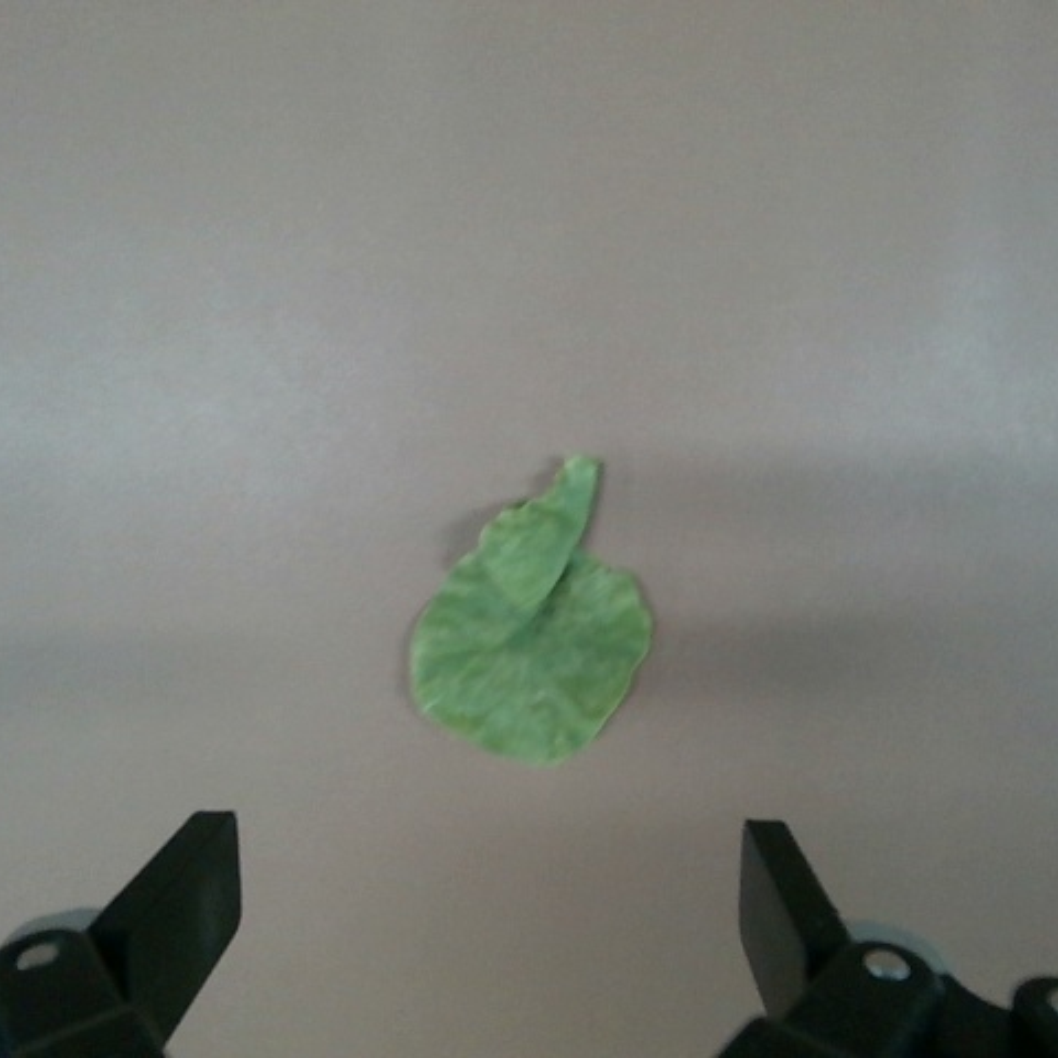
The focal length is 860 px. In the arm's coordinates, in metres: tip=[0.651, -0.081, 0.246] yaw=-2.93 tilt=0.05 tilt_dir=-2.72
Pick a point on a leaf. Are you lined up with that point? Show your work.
Leaf: at (530, 640)
Spot straight below the gripper: (500, 631)
Error right in the image ≈ 0.014 m
Error up in the image ≈ -0.005 m
Image right, in the arm's axes = (cos(yaw), sin(yaw)) = (cos(-2.93), sin(-2.93)) = (-0.978, -0.210)
Image up, in the arm's axes = (-sin(yaw), cos(yaw)) = (0.210, -0.978)
Move = error right · image right + error up · image up = 0.014 · (-0.978, -0.210) + (-0.005) · (0.210, -0.978) = (-0.015, 0.002) m
Target = tip + move = (0.651, -0.081) + (-0.015, 0.002) = (0.636, -0.079) m
Distance to move = √((-0.015)² + 0.002²) = 0.015 m
Lined up (within 0.02 m)? 0.015 < 0.02, so yes
